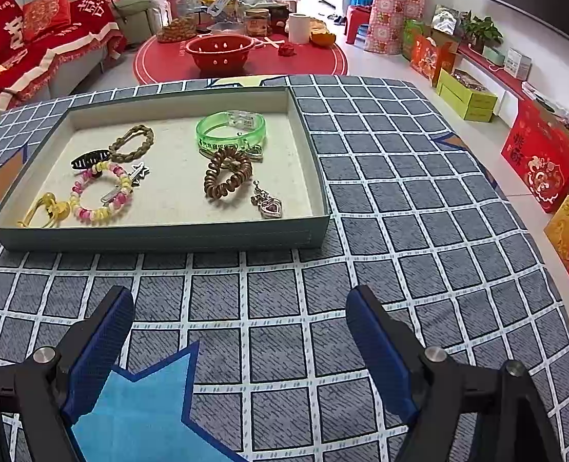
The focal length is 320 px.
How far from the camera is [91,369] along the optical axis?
0.207ft

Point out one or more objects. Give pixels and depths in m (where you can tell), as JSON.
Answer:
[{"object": "brown coil hair tie", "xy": [227, 176]}, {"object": "braided brown band", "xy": [134, 143]}, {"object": "yellow hair tie", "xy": [43, 211]}, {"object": "green bangle", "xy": [230, 129]}, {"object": "red round mat", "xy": [311, 59], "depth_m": 0.811}, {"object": "pink-and-yellow bead bracelet", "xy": [101, 192]}]

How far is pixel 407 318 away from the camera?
204 millimetres

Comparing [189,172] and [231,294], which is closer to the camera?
[231,294]

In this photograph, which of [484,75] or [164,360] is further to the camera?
[484,75]

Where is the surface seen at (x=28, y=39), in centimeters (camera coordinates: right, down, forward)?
(-161.3, -123.5, 124.1)

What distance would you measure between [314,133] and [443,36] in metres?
2.21

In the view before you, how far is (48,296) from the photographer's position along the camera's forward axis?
189mm

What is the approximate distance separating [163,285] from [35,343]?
0.11 m

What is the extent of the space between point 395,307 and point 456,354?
0.195ft

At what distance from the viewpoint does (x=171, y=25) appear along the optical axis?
894 millimetres

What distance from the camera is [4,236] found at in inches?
7.55

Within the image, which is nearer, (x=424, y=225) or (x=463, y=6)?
(x=424, y=225)

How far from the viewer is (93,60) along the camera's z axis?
1.52 metres

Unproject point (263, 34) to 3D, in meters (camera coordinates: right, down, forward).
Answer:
(-0.052, -0.691, 0.958)

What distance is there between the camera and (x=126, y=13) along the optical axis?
1.70 metres

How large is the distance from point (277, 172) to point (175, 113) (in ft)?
0.54

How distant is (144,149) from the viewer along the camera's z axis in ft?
0.98
